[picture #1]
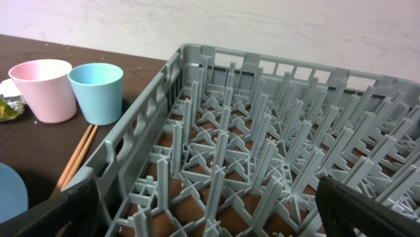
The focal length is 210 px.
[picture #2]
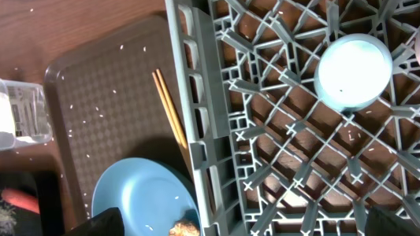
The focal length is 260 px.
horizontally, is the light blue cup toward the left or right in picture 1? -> left
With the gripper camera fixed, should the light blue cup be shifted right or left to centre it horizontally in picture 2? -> left
